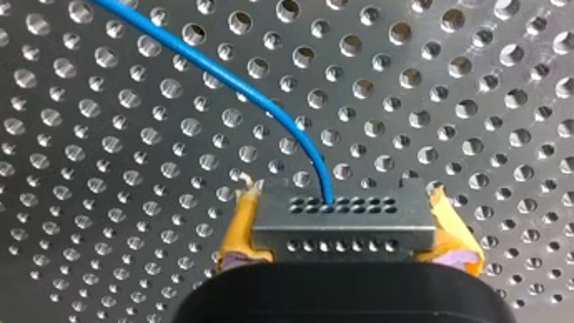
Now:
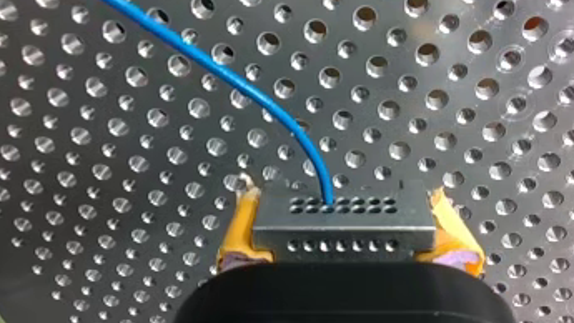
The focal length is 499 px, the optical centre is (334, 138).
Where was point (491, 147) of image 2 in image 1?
[451, 43]
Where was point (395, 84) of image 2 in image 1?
out of view
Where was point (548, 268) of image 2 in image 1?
[512, 181]
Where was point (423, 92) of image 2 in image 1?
out of view
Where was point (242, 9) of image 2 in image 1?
out of view
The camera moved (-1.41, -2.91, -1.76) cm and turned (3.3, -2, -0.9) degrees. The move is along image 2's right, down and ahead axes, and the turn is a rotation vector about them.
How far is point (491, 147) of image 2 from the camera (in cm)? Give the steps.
Match in image 1: (451, 43)
Lens distortion: small
Without the rotation = (451, 43) rotated by (-3.3, 2, 0.9) degrees = (470, 74)
Disparity in y = 74 − 147 = -73 px
Pixels from centre = 74 − 138 = -64 px
Depth = (focal length × move down − pixels from centre × move ahead) ÷ disparity = (499 × (-2.91) − (-64) × (-1.76)) ÷ (-73) = (-1452.09 − 112.64) ÷ (-73) = -1564.73 ÷ (-73) = 21.4 cm
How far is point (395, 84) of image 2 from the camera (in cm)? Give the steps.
Match in image 1: out of view, so can't triangulate
Depth ≈ 20.5 cm
